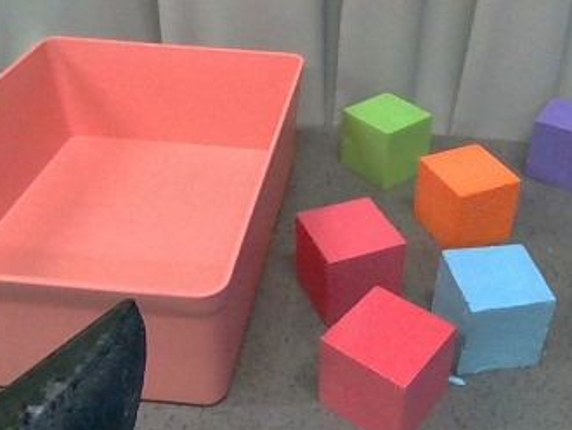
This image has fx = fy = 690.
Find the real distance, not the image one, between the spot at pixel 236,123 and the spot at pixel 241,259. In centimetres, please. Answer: 29.7 centimetres
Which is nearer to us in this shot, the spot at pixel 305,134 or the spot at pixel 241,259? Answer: the spot at pixel 241,259
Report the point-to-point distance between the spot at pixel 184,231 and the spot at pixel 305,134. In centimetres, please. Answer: 20.0 centimetres
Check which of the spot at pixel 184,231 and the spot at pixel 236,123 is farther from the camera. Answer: the spot at pixel 236,123
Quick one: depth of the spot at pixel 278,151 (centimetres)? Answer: 53.3 centimetres
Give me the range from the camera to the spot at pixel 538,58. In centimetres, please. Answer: 66.0 centimetres
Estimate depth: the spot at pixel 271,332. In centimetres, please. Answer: 49.2 centimetres
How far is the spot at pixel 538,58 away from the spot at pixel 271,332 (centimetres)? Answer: 39.0 centimetres
